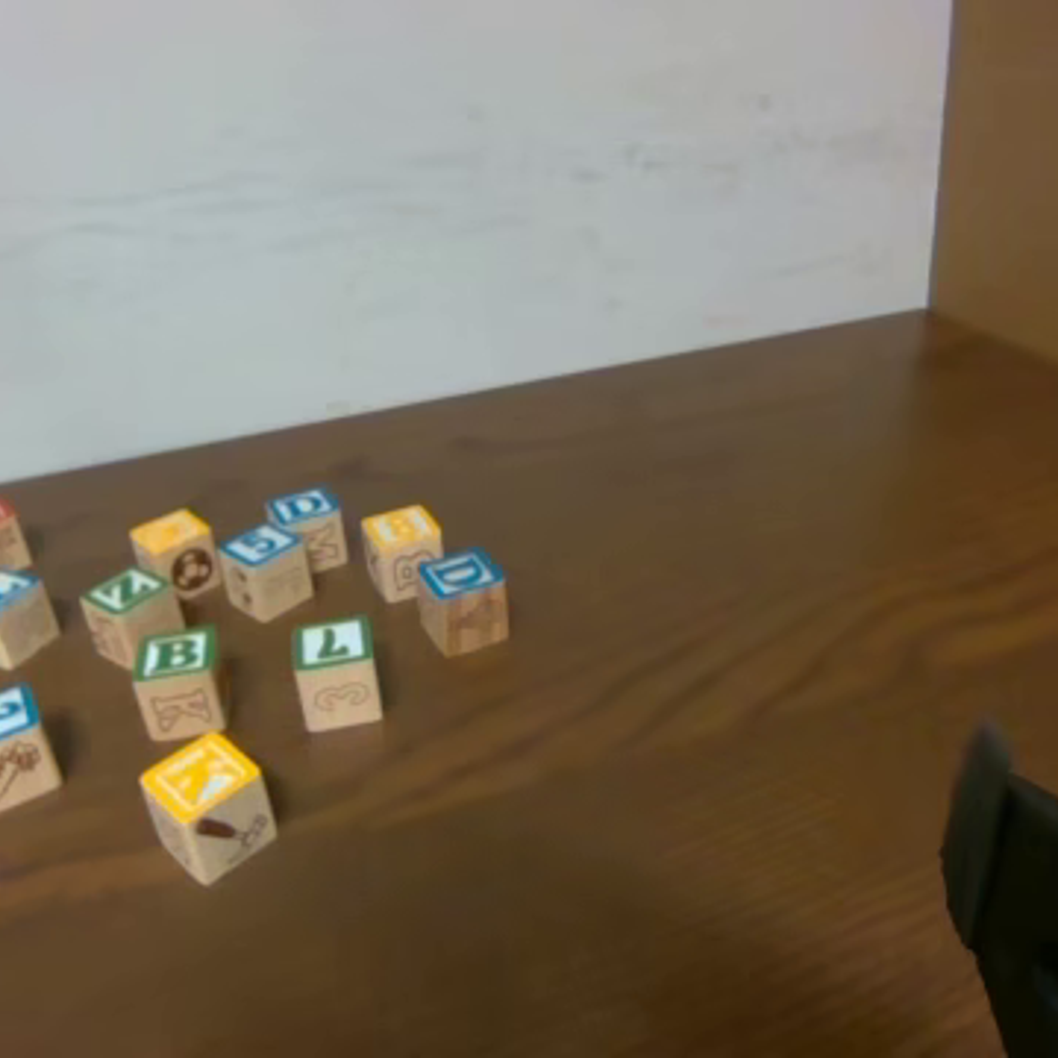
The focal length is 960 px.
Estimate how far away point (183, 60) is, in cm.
51.5
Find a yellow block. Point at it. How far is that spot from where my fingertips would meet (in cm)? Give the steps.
Where the fingertips would meet: pixel (455, 875), depth ~ 9.5 cm
Yellow block: pixel (210, 768), depth ~ 31.0 cm
Ahead = object depth - fingertip depth = 31.0 - 9.5 = 21.5 cm
Right of the fingertips ~ -8.0 cm
Down from the fingertips ~ 4.4 cm
Straight-line distance = sqrt(ahead**2 + right**2 + down**2) = sqrt(21.5**2 + (-8.0)**2 + 4.4**2) = 23.4 cm
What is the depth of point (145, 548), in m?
0.444
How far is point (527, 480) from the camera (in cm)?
53.3
